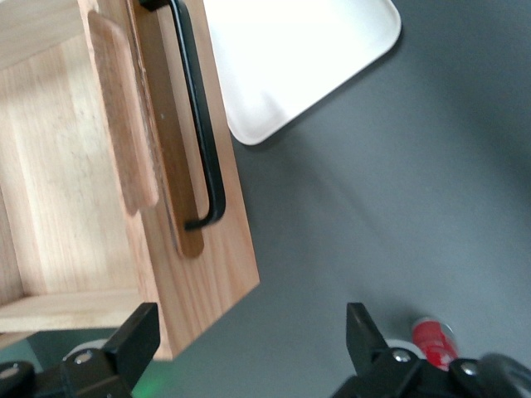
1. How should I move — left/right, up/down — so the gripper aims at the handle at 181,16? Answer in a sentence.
Shift it 4.9 centimeters to the left and 16.6 centimeters up.
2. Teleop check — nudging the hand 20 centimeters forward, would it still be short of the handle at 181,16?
No
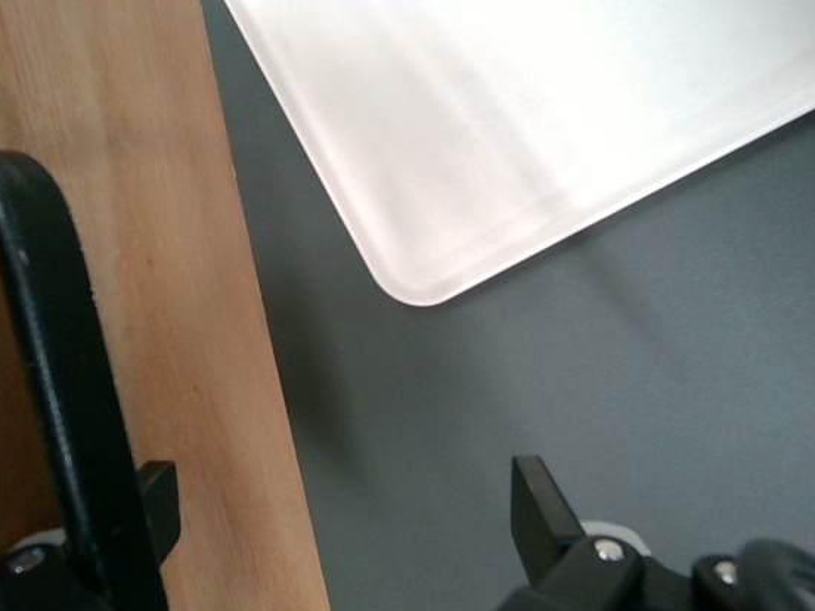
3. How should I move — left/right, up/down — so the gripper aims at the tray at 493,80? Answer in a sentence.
Shift it 7.4 centimeters to the right and 13.8 centimeters up.
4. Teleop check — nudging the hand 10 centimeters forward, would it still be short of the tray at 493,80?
Yes
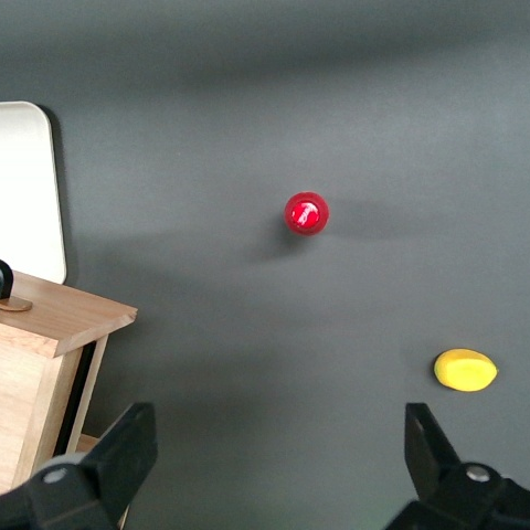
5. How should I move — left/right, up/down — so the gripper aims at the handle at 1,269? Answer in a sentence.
Shift it 23.6 centimeters to the left and 2.5 centimeters up.
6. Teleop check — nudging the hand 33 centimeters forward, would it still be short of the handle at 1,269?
No
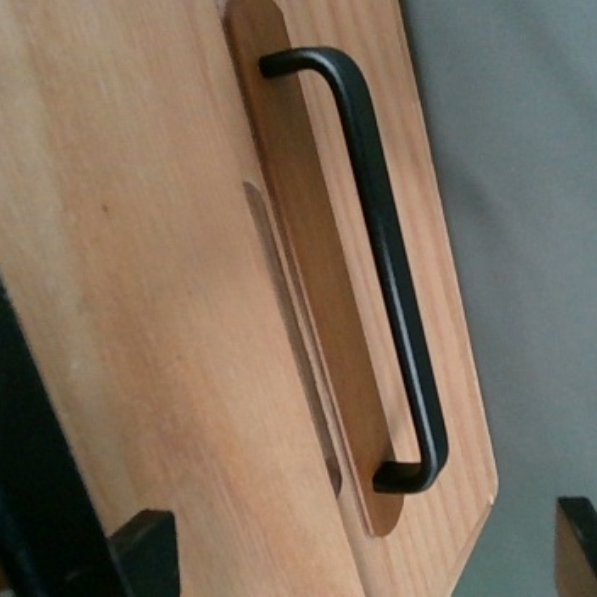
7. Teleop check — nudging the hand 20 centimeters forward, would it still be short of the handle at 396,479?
No
